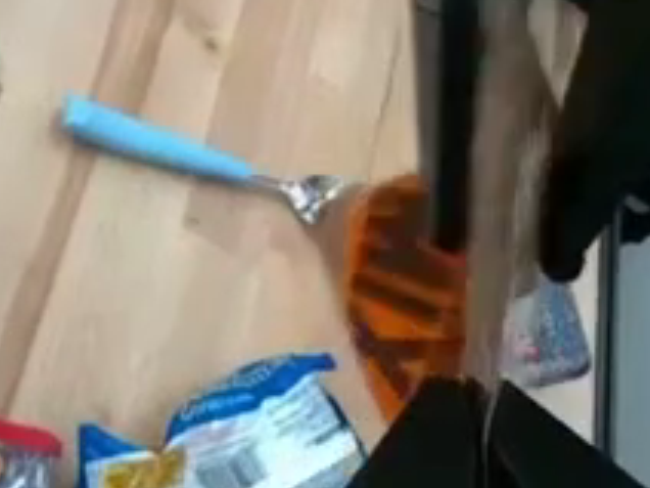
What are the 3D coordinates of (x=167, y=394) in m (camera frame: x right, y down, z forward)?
(-0.061, 0.059, 0.394)

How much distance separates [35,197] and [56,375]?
0.225 feet

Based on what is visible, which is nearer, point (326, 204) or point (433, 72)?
point (433, 72)

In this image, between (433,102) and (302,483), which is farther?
(302,483)

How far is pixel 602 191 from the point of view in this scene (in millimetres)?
142

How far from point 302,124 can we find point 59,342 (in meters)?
0.170

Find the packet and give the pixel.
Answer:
(403, 293)

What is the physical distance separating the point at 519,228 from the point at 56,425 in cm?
27.0

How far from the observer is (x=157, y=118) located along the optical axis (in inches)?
16.94

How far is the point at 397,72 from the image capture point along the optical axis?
21.22 inches

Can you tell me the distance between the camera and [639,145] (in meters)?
0.139

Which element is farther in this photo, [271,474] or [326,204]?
[326,204]

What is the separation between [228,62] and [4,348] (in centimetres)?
17.6

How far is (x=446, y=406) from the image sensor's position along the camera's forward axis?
0.319 feet

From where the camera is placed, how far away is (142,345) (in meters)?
0.393

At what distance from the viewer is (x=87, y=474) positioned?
33.6 centimetres

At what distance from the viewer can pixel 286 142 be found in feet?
1.550

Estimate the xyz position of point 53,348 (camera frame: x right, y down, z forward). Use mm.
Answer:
(-99, 38, 370)
